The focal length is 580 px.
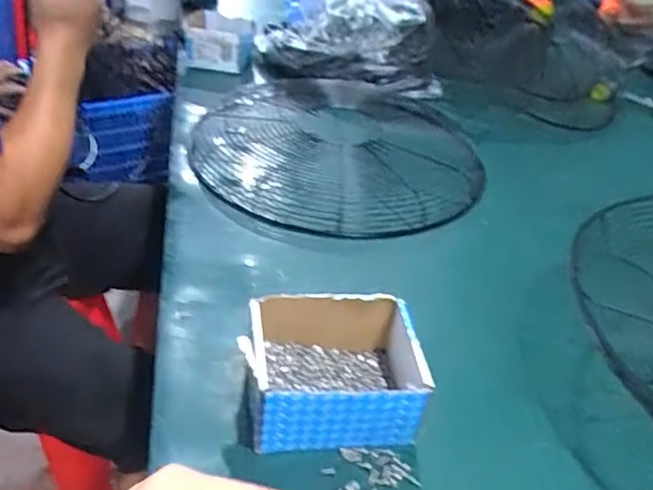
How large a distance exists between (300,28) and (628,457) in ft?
2.634

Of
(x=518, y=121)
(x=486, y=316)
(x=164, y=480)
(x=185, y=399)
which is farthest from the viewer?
(x=518, y=121)

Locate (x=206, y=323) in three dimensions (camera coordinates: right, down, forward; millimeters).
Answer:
(-113, 75, 550)

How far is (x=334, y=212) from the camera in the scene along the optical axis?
0.703 metres

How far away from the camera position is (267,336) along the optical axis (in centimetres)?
52.4

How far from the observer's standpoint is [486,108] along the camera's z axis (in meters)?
0.992

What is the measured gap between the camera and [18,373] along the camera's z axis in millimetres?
703

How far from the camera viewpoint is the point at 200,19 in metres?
1.035

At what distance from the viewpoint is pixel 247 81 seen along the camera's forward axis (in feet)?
3.306

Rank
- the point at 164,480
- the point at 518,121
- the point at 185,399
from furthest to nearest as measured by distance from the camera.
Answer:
the point at 518,121, the point at 185,399, the point at 164,480

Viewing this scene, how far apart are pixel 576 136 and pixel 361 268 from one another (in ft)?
1.644

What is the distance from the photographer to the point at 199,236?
0.662m

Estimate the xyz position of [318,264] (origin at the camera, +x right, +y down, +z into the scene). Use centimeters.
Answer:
(-0.9, 2.2, 65.8)

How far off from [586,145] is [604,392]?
20.38 inches

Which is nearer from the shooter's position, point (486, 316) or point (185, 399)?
point (185, 399)

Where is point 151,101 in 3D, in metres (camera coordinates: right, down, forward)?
(-0.479, -0.393, 1.593)

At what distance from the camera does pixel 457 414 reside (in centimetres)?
49.9

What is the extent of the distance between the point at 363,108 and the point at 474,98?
0.216 metres

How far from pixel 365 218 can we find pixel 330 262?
0.262 ft

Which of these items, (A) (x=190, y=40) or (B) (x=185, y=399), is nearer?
(B) (x=185, y=399)

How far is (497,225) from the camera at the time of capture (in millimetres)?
734

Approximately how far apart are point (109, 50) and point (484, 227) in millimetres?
1227

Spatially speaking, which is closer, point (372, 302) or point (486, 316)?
point (372, 302)
